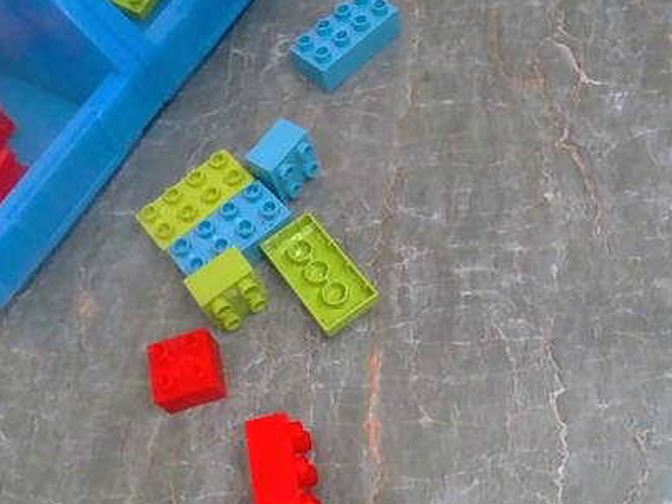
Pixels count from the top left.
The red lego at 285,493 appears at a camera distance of 10.3 inches.
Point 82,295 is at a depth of 14.4 inches.
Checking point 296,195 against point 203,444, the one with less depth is point 203,444.
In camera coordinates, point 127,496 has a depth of 12.0 inches.
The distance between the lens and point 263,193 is 14.0 inches.
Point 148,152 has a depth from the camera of 16.2 inches.
